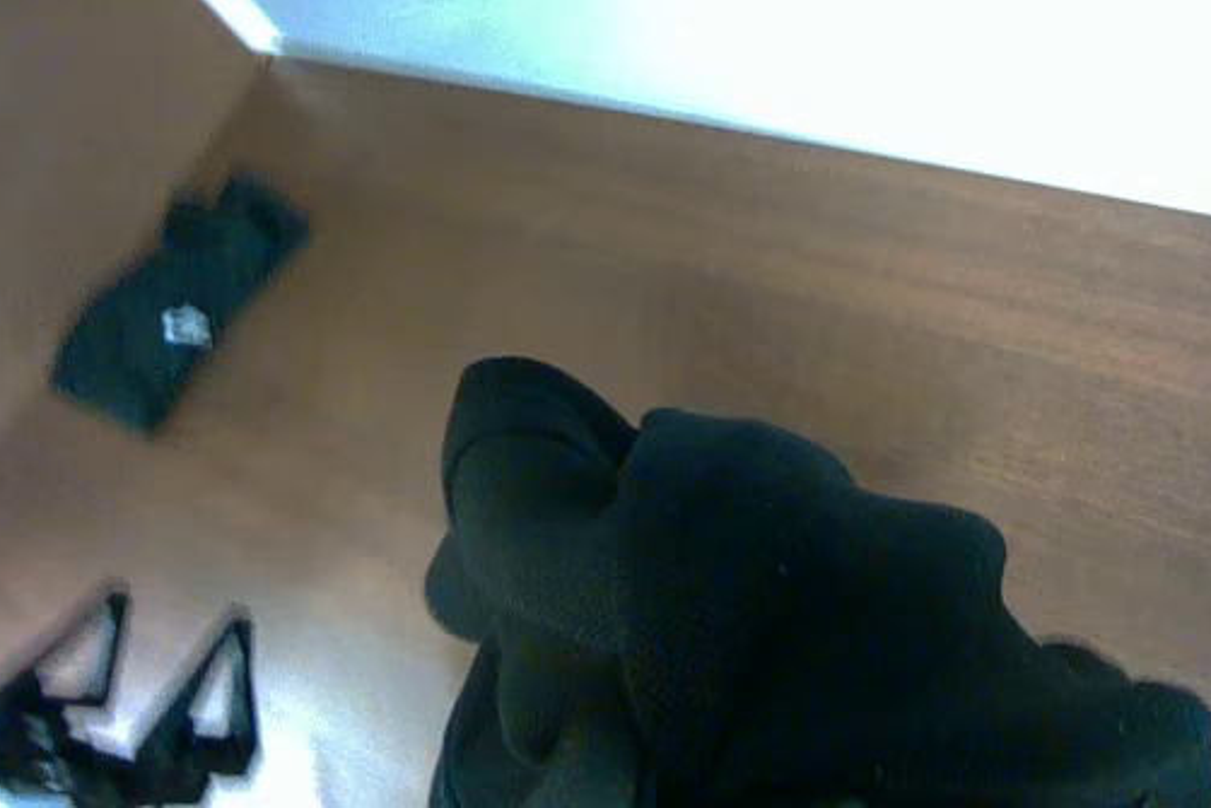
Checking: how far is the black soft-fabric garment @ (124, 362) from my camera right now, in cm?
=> About 74.8 centimeters from the camera.
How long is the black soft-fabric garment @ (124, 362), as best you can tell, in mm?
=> Around 273 millimeters, longest side.
